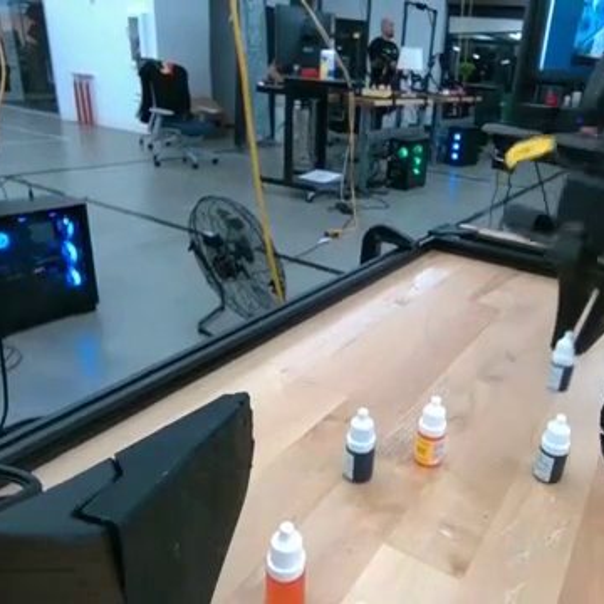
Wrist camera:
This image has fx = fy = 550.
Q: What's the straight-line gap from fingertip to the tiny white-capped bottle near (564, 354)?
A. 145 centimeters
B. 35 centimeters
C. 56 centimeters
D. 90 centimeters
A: B.
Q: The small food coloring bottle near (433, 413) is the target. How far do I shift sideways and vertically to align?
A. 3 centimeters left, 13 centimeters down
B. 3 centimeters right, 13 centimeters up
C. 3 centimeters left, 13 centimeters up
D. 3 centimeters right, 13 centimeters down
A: D.
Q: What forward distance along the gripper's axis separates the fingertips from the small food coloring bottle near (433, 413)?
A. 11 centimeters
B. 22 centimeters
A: B.
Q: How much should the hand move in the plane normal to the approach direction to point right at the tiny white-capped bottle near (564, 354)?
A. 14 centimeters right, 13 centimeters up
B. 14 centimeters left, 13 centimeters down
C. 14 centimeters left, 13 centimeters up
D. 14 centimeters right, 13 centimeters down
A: D.
